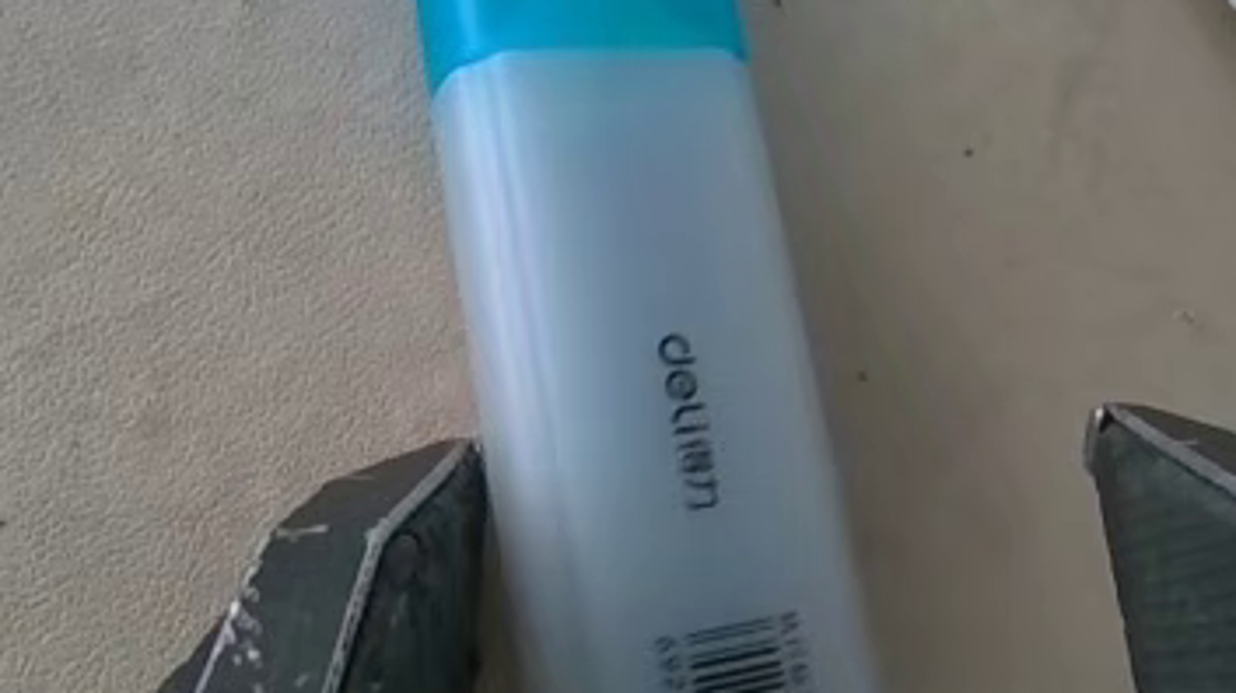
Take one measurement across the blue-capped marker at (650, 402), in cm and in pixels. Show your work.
Physical size ≈ 2.4 cm
Endpoints: (486, 429), (814, 377)
Size in the image = √((814 − 486)² + (429 − 377)²) = 332 px
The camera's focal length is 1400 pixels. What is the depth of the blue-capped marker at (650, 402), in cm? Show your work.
Distance = focal length × physical size / size in the image = 1400 × 2.4 / 332 = 10.1 cm
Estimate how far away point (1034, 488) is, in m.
0.119
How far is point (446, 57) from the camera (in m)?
0.103
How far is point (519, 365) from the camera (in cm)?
9.7
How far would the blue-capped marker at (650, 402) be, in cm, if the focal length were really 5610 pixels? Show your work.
Distance = focal length × physical size / size in the image = 5610 × 2.4 / 332 = 40.6 cm
